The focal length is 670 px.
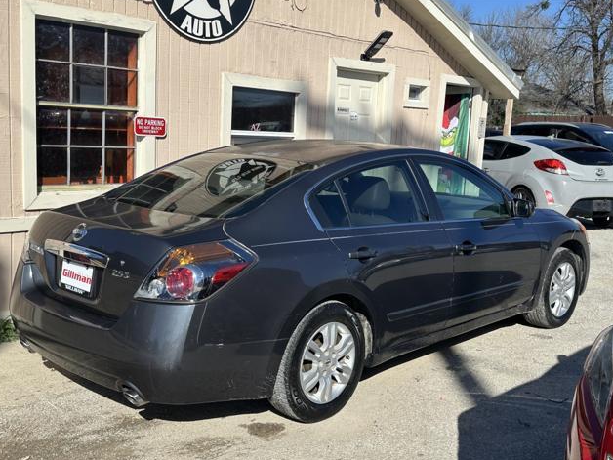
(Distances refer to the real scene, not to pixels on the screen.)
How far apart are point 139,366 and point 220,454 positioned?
2.28 ft

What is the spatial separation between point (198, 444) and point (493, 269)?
2.51 m

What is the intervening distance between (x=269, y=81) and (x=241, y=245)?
4170 millimetres

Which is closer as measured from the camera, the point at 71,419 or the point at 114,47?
the point at 71,419

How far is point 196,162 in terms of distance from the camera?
4638mm

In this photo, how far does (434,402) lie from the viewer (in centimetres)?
426

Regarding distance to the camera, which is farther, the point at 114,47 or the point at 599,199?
the point at 599,199

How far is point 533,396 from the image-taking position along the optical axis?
4392mm

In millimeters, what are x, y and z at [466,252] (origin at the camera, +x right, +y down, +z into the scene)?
(1114, 157, 4687)

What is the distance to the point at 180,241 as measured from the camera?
335 centimetres

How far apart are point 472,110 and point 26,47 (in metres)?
6.68

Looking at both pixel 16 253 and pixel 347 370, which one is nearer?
pixel 347 370

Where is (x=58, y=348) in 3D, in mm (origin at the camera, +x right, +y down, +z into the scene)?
(-1341, 637, 3618)

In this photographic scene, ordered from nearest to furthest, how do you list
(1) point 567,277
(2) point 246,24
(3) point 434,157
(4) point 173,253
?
1. (4) point 173,253
2. (3) point 434,157
3. (1) point 567,277
4. (2) point 246,24

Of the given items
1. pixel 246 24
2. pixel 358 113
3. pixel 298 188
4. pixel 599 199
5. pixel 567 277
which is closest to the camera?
pixel 298 188

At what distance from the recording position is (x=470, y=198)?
519 centimetres

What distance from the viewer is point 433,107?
9.29 meters

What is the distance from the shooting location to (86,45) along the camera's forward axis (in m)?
5.97

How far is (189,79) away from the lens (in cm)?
662

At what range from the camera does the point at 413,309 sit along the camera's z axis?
433cm

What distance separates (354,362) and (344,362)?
0.26ft

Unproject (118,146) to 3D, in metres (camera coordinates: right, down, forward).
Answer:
(-1.79, -0.79, 6.37)

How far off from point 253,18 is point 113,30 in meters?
1.59
